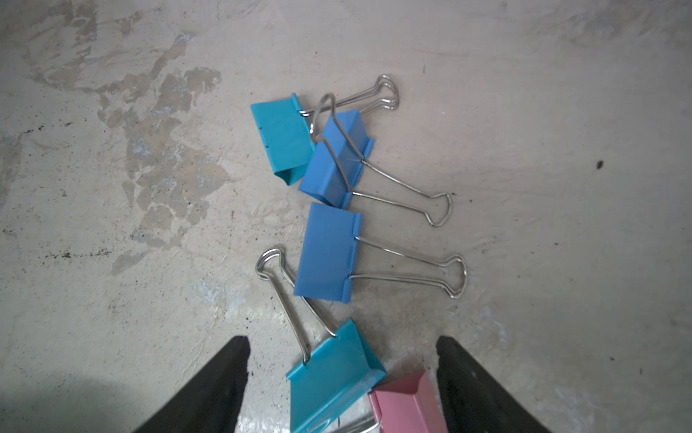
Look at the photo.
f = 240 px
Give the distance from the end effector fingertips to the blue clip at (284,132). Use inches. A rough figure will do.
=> approximately 5 inches
